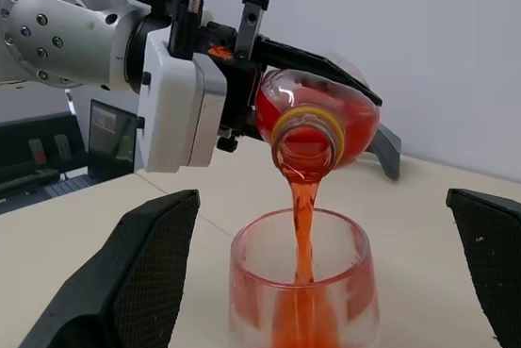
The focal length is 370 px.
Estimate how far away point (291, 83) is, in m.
0.169
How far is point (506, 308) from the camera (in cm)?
7.6
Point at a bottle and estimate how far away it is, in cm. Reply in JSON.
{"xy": [317, 123], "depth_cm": 15.7}
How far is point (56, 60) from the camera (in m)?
0.217
